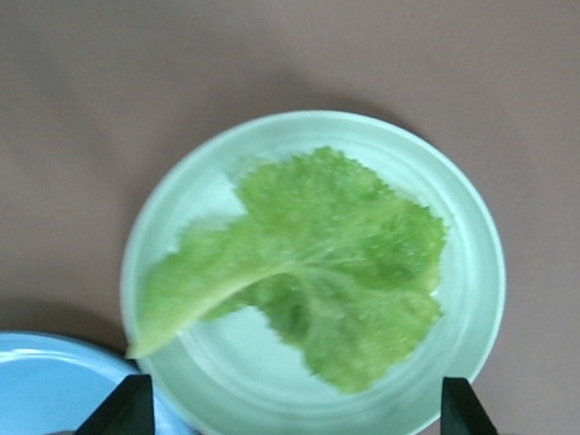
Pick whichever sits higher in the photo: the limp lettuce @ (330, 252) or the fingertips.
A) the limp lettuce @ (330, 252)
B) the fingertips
A) the limp lettuce @ (330, 252)

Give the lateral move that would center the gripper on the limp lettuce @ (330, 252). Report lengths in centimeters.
right: 1.2 centimeters

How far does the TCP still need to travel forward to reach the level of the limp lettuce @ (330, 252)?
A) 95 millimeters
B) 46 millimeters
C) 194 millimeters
A) 95 millimeters

